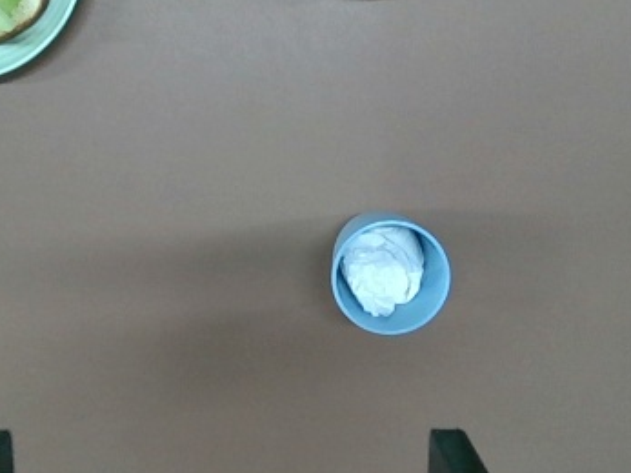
Question: Please say distance from gripper finger tip until the duller grey-blue cup near column 391, row 275.
Answer: Approximately 36.1 cm.

